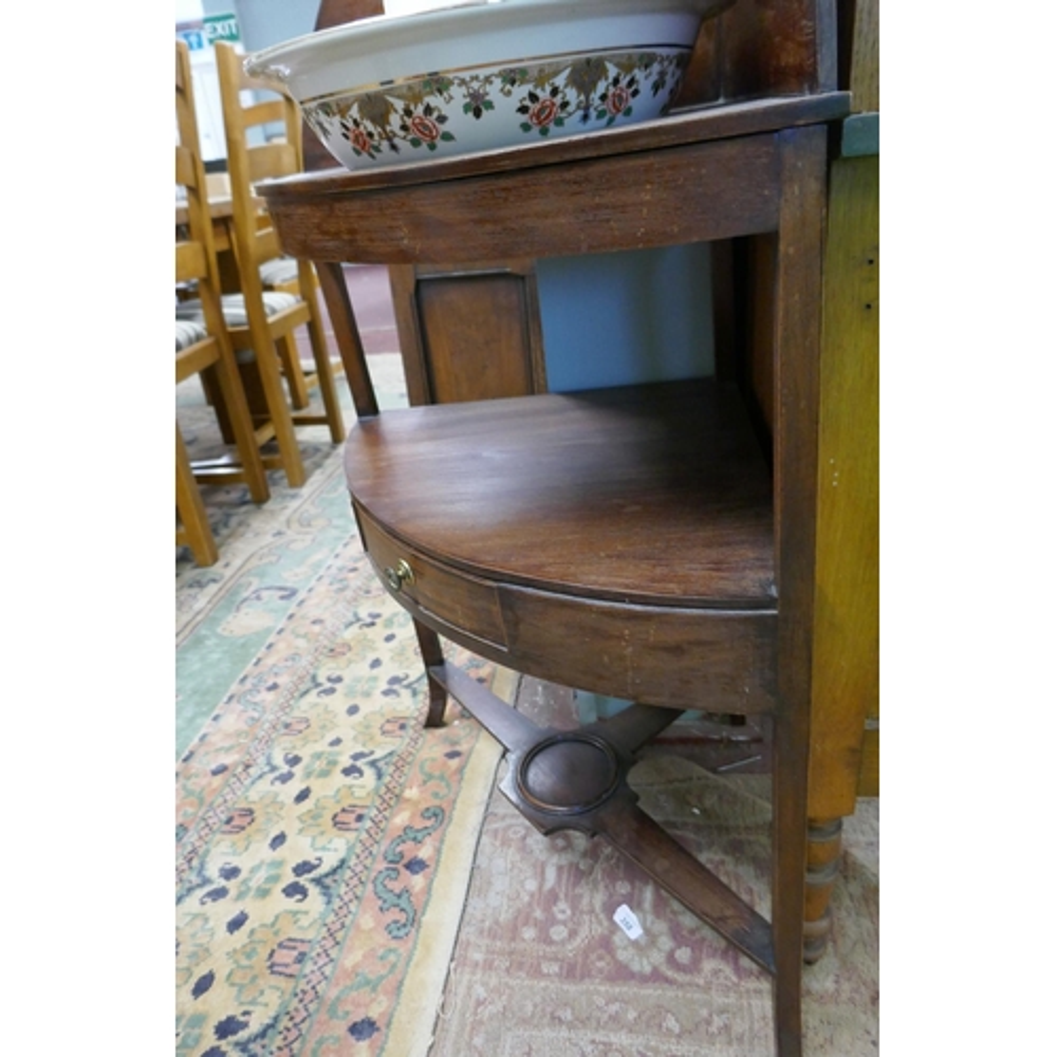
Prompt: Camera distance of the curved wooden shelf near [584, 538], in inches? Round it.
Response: The camera is 36 in from the curved wooden shelf near [584, 538].

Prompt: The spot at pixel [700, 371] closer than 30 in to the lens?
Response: no

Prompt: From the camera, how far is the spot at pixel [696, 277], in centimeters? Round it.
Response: Around 126 cm.

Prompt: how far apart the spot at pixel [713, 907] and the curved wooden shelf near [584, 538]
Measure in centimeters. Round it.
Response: I'd say 45 cm.

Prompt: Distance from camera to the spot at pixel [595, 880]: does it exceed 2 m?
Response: no

